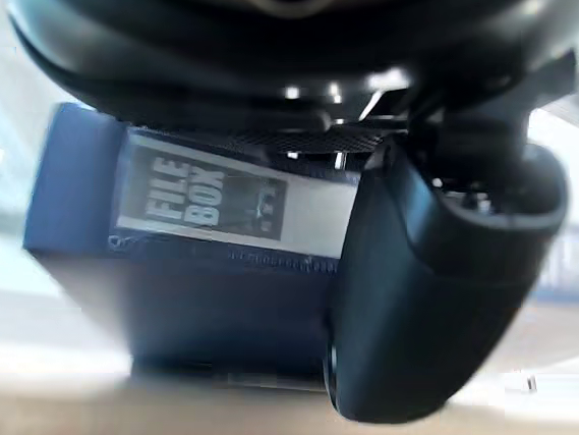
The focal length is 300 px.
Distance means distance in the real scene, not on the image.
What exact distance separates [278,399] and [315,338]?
4.9 centimetres

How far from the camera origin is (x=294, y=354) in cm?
11.6

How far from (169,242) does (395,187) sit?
54 mm

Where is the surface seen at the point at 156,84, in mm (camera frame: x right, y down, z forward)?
(-20, -20, 48)

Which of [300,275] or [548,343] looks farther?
[548,343]

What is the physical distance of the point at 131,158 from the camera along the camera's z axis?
0.243 ft

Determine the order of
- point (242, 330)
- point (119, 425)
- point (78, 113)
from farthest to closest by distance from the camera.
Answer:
point (119, 425) > point (242, 330) > point (78, 113)

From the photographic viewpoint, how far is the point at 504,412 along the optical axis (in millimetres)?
142

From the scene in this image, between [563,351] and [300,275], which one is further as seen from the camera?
[563,351]

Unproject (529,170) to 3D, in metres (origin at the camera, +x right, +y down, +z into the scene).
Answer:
(0.036, -0.007, 0.046)

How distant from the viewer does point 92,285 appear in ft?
0.27

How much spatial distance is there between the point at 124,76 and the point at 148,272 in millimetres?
47

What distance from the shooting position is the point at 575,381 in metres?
0.20

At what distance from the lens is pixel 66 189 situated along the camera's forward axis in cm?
7.2

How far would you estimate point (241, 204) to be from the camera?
7.8 centimetres

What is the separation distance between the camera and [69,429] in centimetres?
13.5

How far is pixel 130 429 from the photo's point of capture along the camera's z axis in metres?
0.14

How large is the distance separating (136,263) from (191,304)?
0.078ft

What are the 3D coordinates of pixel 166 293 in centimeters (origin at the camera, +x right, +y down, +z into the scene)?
(-3.5, 2.2, 8.6)

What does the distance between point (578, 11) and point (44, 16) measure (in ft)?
0.23

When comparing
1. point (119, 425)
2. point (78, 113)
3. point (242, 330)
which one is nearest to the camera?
point (78, 113)

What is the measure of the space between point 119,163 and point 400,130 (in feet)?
0.21
